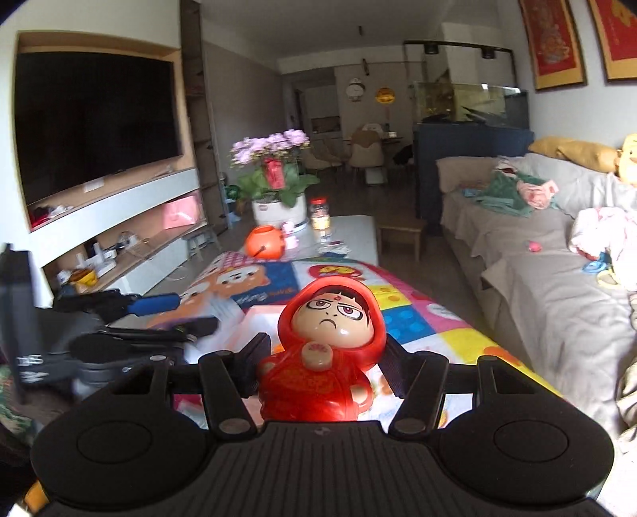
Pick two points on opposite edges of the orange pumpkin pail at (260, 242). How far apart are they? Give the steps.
Real span ≈ 14.8 cm
Opposite edges: (245, 242), (285, 242)
Span in pixels = 285 − 245 = 40 px
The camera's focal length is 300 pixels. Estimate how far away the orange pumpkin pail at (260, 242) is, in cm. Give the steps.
Distance = focal length × real span / span in pixels = 300 × 14.8 / 40 = 111.0 cm
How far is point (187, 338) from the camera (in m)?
0.195
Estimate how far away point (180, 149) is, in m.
2.308
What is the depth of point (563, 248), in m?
0.852
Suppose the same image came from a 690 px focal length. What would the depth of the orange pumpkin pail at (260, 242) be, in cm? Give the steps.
Distance = focal length × real span / span in pixels = 690 × 14.8 / 40 = 255.3 cm
